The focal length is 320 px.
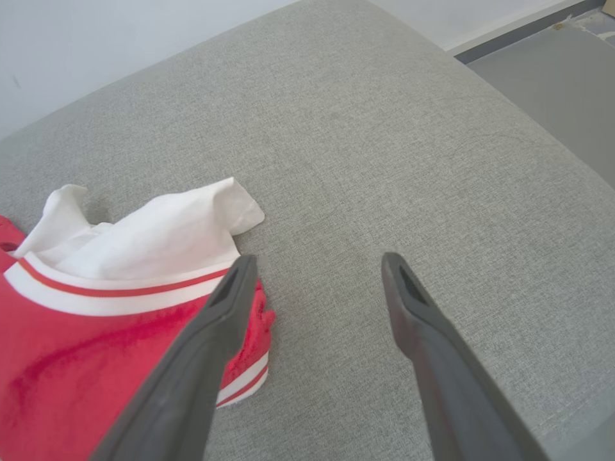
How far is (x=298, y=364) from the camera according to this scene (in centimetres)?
18.0

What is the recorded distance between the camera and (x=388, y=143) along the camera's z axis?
0.248 meters

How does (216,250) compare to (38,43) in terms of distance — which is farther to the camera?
(38,43)

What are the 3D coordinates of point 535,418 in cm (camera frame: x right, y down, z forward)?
(12.8, 10.6, 15.6)

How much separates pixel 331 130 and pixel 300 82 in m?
0.077

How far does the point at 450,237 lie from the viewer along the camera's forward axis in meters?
0.201

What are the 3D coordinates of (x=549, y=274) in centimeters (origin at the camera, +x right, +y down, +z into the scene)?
(15.2, 2.7, 18.2)

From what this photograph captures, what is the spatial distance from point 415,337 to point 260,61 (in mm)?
342

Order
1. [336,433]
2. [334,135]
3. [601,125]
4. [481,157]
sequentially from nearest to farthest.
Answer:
[336,433] → [481,157] → [334,135] → [601,125]

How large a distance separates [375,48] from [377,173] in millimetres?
173

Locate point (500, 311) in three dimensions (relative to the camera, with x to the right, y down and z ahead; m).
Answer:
(0.116, 0.049, 0.177)

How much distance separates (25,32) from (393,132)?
52.9 centimetres

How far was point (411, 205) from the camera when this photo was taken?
21.6 cm

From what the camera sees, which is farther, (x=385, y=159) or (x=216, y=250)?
(x=385, y=159)

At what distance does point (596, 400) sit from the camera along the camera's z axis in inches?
6.29

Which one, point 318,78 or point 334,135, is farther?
point 318,78

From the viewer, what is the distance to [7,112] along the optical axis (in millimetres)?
504

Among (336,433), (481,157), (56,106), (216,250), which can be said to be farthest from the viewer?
(56,106)

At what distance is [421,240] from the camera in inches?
7.98

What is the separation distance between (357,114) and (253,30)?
215 mm

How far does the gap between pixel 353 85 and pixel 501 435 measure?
29.8cm

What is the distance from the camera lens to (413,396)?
0.163 m

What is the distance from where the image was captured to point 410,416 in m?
0.159
